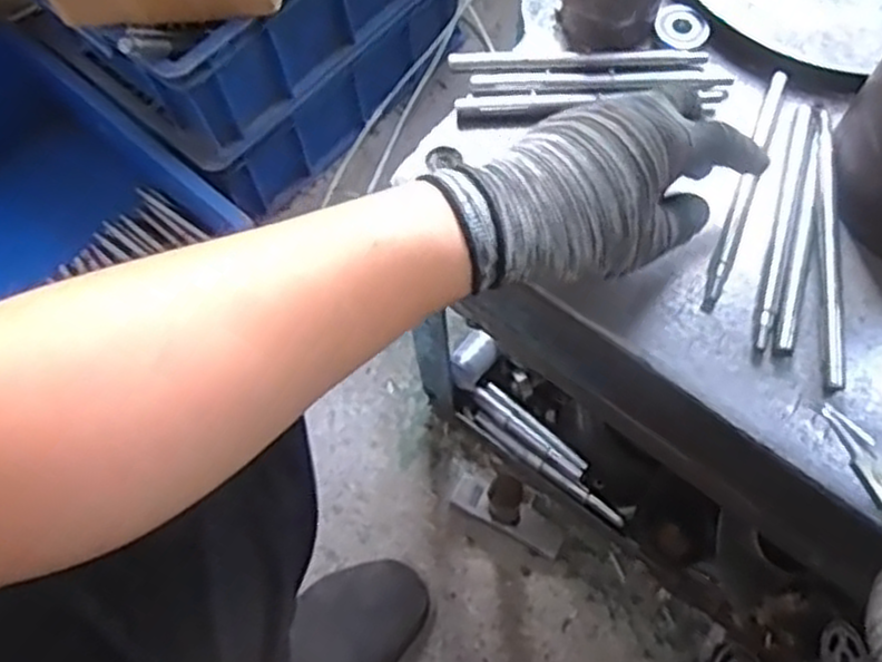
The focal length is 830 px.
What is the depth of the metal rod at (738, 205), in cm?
49.7
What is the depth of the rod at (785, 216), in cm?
48.6
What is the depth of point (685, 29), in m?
0.538
